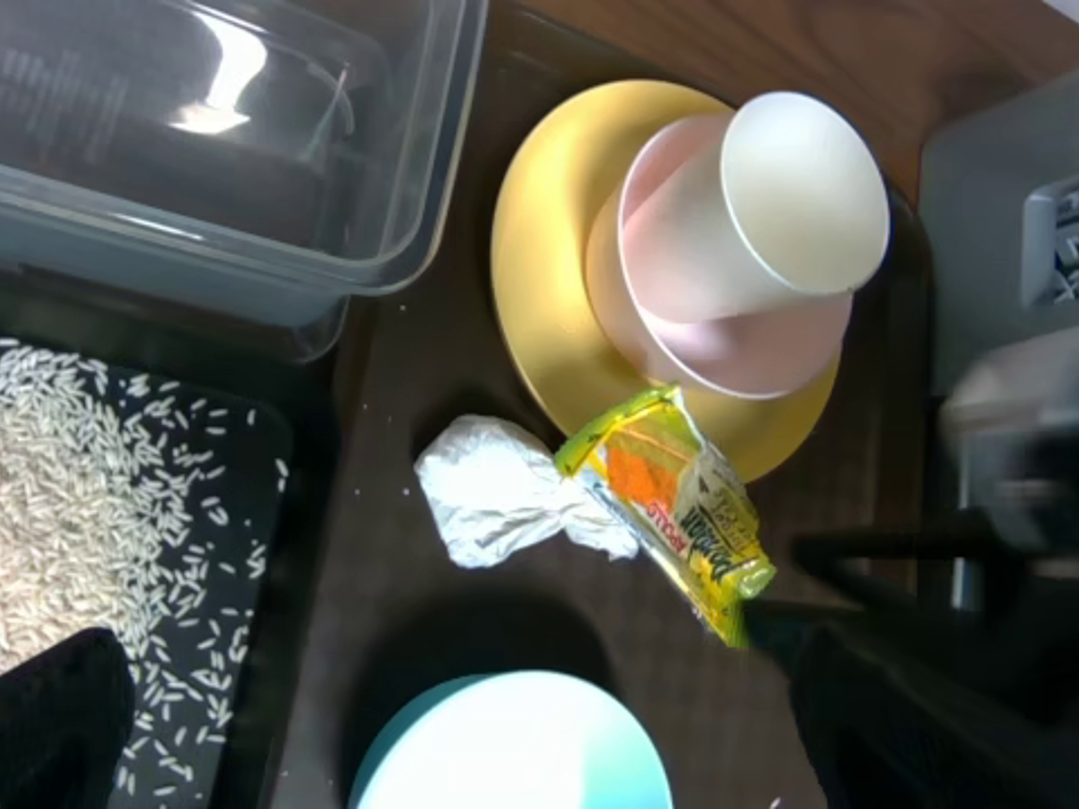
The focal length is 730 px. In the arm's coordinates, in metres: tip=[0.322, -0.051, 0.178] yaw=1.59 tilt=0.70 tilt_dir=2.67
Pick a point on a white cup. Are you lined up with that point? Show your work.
White cup: pixel (756, 237)
Where the gripper would land if it went straight down: (263, 568)
Error right in the image ≈ 0.146 m
Error up in the image ≈ 0.114 m
Image right, in the arm's axes = (cos(yaw), sin(yaw)) = (cos(1.59), sin(1.59)) = (-0.019, 1.000)
Image up, in the arm's axes = (-sin(yaw), cos(yaw)) = (-1.000, -0.019)
Move = error right × image right + error up × image up = 0.146 × (-0.019, 1.000) + 0.114 × (-1.000, -0.019) = (-0.117, 0.144) m
New position = tip + move = (0.322, -0.051) + (-0.117, 0.144) = (0.205, 0.093) m
Length of the move = √((-0.117)² + 0.144²) = 0.186 m
Lined up (within 0.02 m)? 0.186 ≥ 0.02, so no
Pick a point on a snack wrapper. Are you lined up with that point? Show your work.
Snack wrapper: pixel (641, 459)
Where the gripper would land if it went straight down: (263, 568)
Error right in the image ≈ 0.132 m
Error up in the image ≈ 0.040 m
Image right, in the arm's axes = (cos(yaw), sin(yaw)) = (cos(1.59), sin(1.59)) = (-0.019, 1.000)
Image up, in the arm's axes = (-sin(yaw), cos(yaw)) = (-1.000, -0.019)
Move = error right × image right + error up × image up = 0.132 × (-0.019, 1.000) + 0.040 × (-1.000, -0.019) = (-0.043, 0.131) m
New position = tip + move = (0.322, -0.051) + (-0.043, 0.131) = (0.279, 0.080) m
Length of the move = √((-0.043)² + 0.131²) = 0.138 m
Lined up (within 0.02 m)? 0.138 ≥ 0.02, so no
